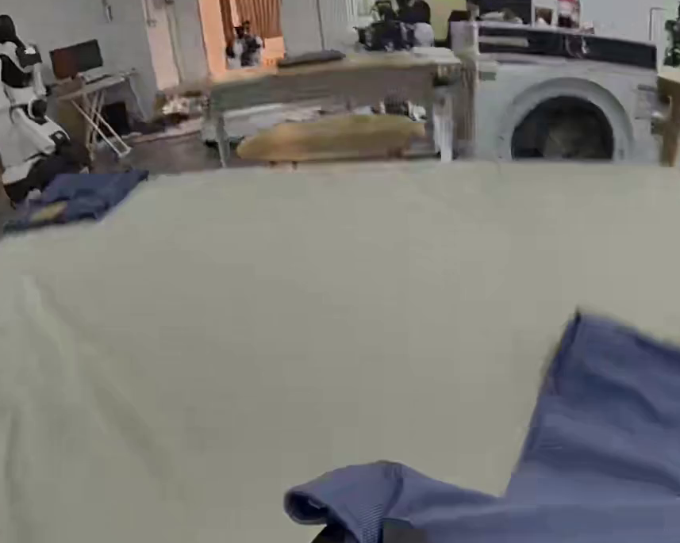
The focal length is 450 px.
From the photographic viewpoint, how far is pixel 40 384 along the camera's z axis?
1.229ft

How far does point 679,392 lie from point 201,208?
71.1 centimetres

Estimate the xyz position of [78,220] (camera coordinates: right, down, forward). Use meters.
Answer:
(-0.490, -0.106, 0.762)

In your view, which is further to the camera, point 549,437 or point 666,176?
point 666,176

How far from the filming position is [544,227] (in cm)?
58.1

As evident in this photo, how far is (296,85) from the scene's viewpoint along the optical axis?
1296 millimetres

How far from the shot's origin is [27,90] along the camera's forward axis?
2766mm

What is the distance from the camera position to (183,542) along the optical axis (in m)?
0.234

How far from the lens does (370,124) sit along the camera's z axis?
5.964 ft

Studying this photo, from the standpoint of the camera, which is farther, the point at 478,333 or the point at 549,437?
the point at 478,333

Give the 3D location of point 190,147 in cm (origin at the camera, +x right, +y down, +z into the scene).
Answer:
(-135.6, -115.1, 390.4)

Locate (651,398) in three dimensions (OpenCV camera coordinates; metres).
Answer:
(0.224, 0.086, 0.265)

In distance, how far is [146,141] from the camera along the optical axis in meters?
4.474

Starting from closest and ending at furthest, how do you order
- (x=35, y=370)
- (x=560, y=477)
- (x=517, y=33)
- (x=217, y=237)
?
(x=560, y=477) < (x=35, y=370) < (x=217, y=237) < (x=517, y=33)

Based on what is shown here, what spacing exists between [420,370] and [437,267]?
0.175 meters

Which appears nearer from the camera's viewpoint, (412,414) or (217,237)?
(412,414)

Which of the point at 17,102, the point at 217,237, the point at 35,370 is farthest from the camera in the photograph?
the point at 17,102

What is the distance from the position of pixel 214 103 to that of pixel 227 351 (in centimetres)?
124.8

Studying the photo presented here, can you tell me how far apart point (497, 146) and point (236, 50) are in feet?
7.992

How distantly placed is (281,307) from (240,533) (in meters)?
0.249

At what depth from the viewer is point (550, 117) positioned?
4.029 feet

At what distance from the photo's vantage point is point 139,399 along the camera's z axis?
0.349 meters

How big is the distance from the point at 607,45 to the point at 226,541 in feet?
4.738
